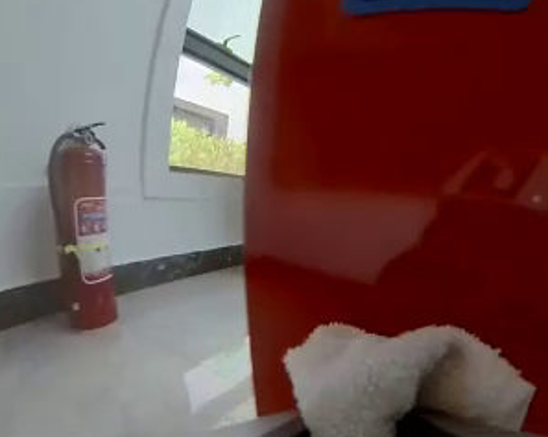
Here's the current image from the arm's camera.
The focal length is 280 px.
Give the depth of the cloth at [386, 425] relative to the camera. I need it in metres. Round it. Roughly 0.07m.
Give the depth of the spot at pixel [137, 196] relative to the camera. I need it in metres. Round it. Roughly 0.92m.
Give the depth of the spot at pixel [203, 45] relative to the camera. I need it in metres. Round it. Roughly 1.39m.
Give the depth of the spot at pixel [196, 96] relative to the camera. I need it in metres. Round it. Roughly 1.49m.
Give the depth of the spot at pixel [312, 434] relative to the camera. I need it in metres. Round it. Roughly 0.07m.
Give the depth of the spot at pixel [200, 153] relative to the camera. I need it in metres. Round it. Roughly 1.54m.
